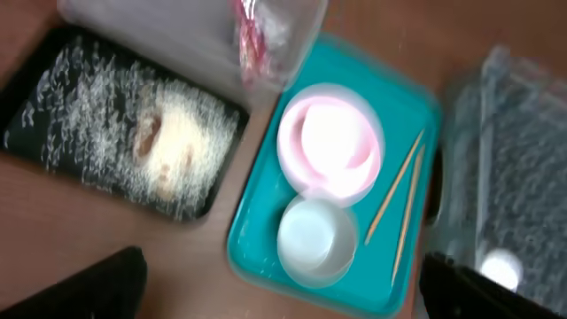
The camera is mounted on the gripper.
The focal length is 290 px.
> In this picture, how far from the camera is the white cup located at (317, 233)? Tell me briefly.
Around 443 millimeters.
> How wide do my fingers need to spread to hold the white cup located at (317, 233)? Tell me briefly.
roughly 112 millimeters
